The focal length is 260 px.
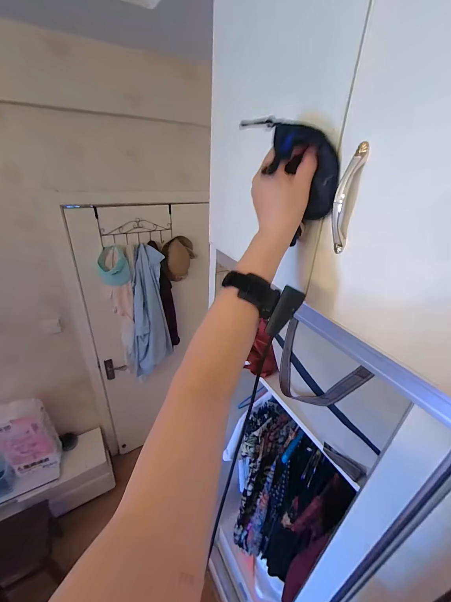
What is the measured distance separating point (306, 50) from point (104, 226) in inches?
44.80

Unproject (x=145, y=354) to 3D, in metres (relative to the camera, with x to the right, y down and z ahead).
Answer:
(-0.509, 0.343, 1.670)

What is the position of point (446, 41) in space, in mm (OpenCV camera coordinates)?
(447, -526, 530)

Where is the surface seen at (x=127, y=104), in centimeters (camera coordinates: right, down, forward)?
(-49.7, -99.1, 132.4)

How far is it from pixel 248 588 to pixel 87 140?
7.635 feet

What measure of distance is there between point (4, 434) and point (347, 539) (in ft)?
5.769

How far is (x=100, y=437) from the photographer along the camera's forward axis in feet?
6.560

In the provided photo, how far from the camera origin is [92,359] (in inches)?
67.76

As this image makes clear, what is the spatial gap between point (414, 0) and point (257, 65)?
12.61 inches

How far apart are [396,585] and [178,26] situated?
208.8 centimetres

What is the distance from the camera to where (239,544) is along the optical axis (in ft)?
4.363

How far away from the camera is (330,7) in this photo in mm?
546

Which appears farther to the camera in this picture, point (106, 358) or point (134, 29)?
point (106, 358)

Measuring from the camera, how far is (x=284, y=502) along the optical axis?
0.893 m

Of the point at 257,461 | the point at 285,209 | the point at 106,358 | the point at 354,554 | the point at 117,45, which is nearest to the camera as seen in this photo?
the point at 285,209

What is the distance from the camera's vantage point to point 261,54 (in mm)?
576

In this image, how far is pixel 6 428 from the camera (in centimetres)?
145.5

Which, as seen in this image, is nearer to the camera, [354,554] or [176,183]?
[354,554]

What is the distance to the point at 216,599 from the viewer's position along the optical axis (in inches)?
57.06

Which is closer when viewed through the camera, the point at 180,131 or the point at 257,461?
the point at 257,461

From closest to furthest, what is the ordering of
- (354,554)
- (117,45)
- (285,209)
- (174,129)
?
(285,209) < (354,554) < (117,45) < (174,129)

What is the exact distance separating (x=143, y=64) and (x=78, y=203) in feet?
2.506

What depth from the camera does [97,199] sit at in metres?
1.312
